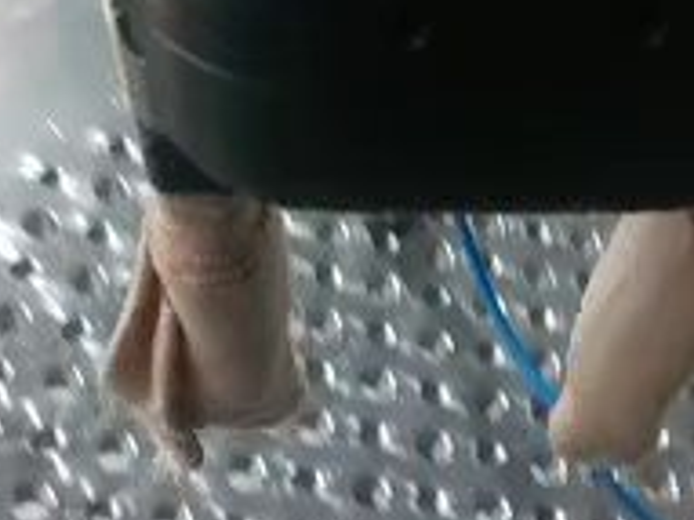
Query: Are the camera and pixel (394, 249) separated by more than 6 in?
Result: Yep.
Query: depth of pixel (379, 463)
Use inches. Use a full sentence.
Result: The depth of pixel (379, 463) is 9.7 in.
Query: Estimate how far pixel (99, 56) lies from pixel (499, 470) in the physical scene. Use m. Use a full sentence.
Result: Pixel (499, 470) and pixel (99, 56) are 0.153 m apart.
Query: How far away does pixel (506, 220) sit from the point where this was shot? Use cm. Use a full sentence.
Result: Pixel (506, 220) sits 30.0 cm from the camera.
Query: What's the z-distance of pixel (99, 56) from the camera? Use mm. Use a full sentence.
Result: Pixel (99, 56) has a depth from the camera of 303 mm.
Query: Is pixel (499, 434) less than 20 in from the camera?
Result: Yep.
